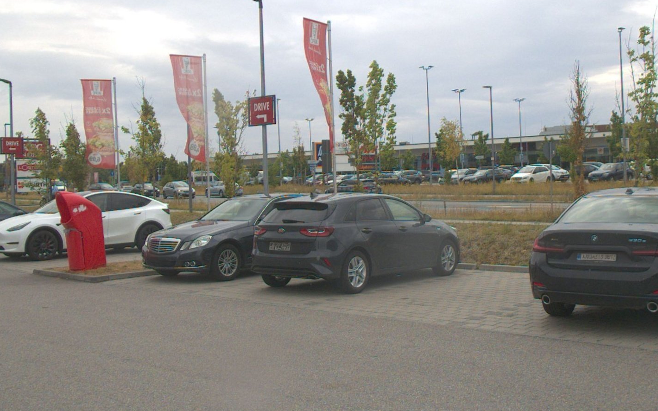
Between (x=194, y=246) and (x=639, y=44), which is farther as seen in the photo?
(x=639, y=44)

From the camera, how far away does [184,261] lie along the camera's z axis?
42.5ft

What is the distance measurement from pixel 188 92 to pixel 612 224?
23.0m

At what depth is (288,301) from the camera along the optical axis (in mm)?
10650

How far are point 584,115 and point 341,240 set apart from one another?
17.8 m

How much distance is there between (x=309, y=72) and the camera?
73.5 feet

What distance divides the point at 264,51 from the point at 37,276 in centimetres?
710

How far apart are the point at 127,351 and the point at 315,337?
6.29ft

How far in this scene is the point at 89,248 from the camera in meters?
14.4

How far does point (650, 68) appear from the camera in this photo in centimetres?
1621

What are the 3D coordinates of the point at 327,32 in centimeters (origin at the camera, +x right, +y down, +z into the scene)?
(-4, -527, 2371)

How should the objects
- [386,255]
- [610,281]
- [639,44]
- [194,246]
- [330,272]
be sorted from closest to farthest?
[610,281] < [330,272] < [386,255] < [194,246] < [639,44]

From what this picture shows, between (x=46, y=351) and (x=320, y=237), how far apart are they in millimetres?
4398

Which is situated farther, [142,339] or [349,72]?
[349,72]

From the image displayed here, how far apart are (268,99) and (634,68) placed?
8.36m

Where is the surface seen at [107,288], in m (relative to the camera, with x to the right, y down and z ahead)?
(-3.74, 1.34, 12.80)

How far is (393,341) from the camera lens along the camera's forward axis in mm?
7593

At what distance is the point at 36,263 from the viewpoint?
58.9ft

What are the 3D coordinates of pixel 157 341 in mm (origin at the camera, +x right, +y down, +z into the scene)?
(-1796, 1353, 7928)

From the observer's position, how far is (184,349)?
24.9 ft

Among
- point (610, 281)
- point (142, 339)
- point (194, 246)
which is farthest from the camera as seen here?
point (194, 246)

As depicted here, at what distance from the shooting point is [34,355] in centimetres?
750

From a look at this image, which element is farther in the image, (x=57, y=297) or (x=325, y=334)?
(x=57, y=297)
